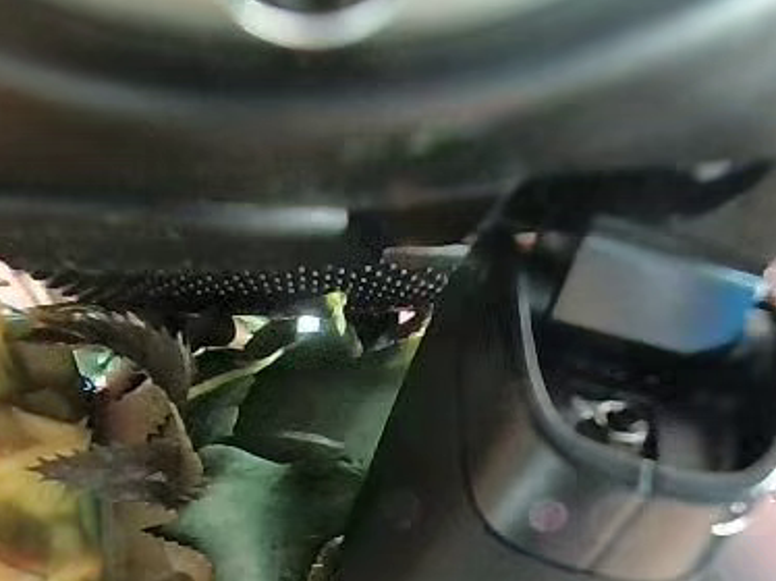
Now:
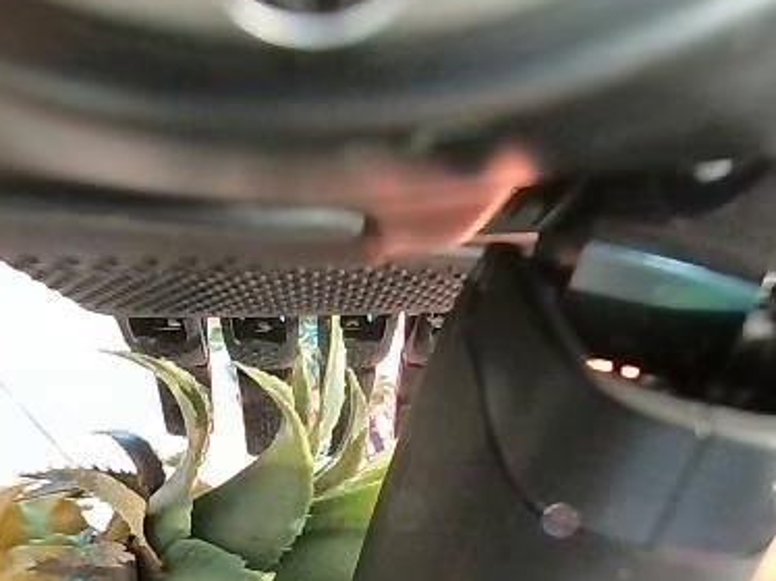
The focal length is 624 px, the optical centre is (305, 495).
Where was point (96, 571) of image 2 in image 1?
moved
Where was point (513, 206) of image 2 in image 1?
on the gripper
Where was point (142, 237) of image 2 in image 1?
on the gripper
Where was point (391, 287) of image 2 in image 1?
on the gripper
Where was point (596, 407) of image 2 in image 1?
on the gripper
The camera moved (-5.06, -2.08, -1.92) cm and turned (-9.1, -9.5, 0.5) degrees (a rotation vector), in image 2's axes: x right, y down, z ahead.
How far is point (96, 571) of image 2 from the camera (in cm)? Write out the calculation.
In image 1: it moved, so can't triangulate
Depth ≈ 9.0 cm
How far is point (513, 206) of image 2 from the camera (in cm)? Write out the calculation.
In image 1: it moves with the camera, so can't triangulate
Depth ≈ 5.7 cm
